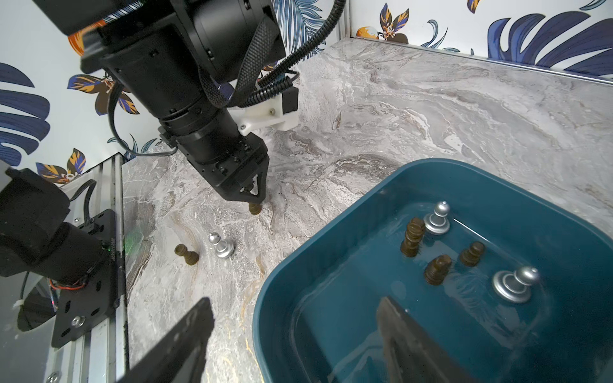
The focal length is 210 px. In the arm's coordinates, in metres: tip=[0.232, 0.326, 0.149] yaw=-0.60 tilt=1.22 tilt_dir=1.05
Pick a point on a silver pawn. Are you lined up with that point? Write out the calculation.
Silver pawn: pixel (221, 247)
Going straight down, the gripper lands at: (329, 356)
Offset right in the image ~ -0.127 m
Offset up in the image ~ 0.107 m
Image right, in the arm's axes = (cos(yaw), sin(yaw)) = (cos(-0.60), sin(-0.60)) = (0.825, -0.565)
Image up, in the arm's axes = (-sin(yaw), cos(yaw)) = (0.565, 0.825)
Move = offset right * image right + offset up * image up = -0.127 * (0.825, -0.565) + 0.107 * (0.565, 0.825) = (-0.044, 0.160) m
Target = tip + move = (0.232, 0.326) + (-0.044, 0.160) = (0.188, 0.486) m
Distance to move = sqrt((-0.044)**2 + 0.160**2) = 0.166 m
Lined up (within 0.02 m)? 0.166 >= 0.02, so no
